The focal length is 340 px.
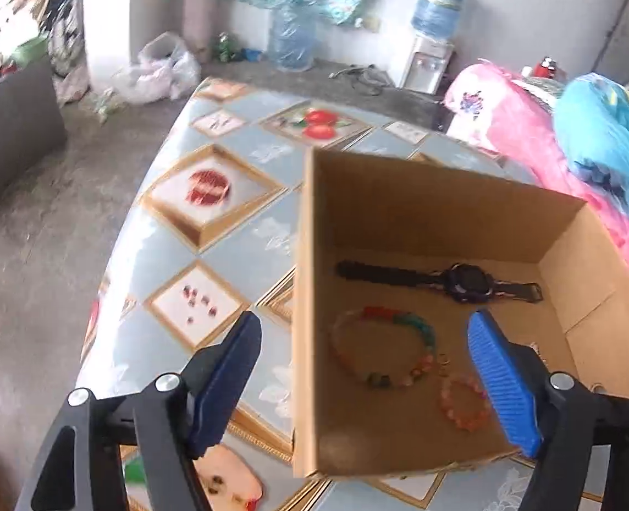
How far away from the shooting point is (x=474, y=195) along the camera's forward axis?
0.915ft

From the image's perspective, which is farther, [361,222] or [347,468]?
[361,222]

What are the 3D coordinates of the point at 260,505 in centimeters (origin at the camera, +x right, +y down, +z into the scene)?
(-4.4, 17.1, 18.3)

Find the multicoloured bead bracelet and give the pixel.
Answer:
[385, 347]

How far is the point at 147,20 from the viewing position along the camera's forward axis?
1219 mm

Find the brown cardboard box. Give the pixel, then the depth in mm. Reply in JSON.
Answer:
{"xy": [616, 265], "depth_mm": 227}

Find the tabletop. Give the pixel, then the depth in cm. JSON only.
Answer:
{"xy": [253, 237], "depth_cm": 32.1}

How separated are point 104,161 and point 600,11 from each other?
115.45 inches

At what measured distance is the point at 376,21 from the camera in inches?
63.46

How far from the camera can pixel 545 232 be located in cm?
31.0

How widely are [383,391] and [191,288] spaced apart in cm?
17.9

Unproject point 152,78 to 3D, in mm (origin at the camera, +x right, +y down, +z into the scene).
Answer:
(-723, -722, 1182)

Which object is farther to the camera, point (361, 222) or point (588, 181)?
point (588, 181)

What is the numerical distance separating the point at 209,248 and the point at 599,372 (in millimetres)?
409

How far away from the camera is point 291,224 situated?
0.339 m

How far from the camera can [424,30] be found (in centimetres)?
150.0

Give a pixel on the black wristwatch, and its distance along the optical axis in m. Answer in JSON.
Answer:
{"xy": [451, 284], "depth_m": 0.308}

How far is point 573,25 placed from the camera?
1.329 meters

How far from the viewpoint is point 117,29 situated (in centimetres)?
110.7

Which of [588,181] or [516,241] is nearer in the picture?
[516,241]

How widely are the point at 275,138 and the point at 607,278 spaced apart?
43.1 centimetres
